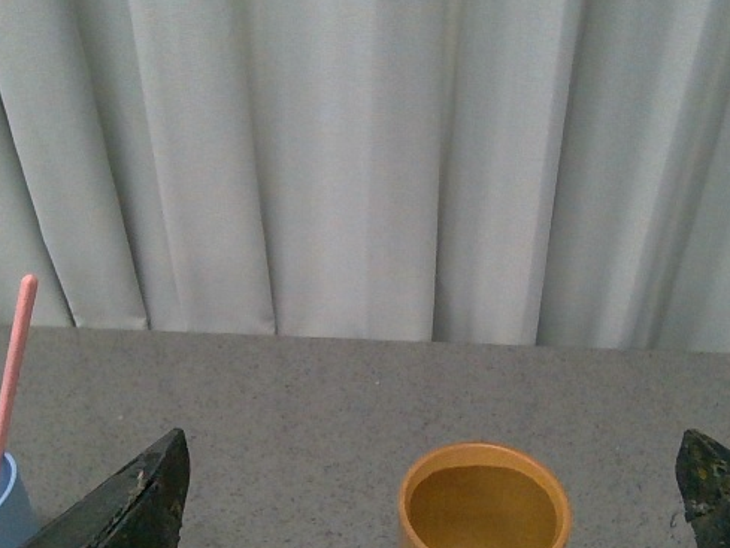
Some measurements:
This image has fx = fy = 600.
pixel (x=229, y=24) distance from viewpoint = 502 mm
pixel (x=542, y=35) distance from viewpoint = 497 mm
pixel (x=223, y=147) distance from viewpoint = 544 mm
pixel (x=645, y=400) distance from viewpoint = 542 mm
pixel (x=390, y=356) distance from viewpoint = 608 mm
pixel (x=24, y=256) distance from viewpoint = 619 mm
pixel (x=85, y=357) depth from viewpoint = 606 mm
